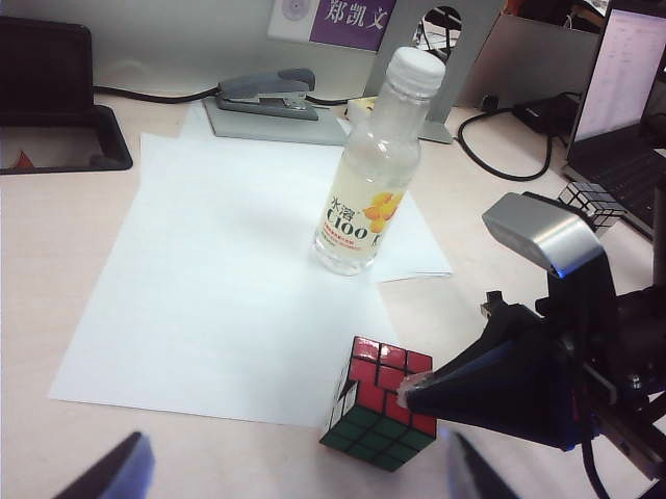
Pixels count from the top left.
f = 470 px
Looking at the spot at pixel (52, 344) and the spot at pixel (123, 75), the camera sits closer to the spot at pixel (52, 344).
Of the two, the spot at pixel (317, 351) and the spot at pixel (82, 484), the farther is the spot at pixel (317, 351).
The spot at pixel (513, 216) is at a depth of 236 mm.
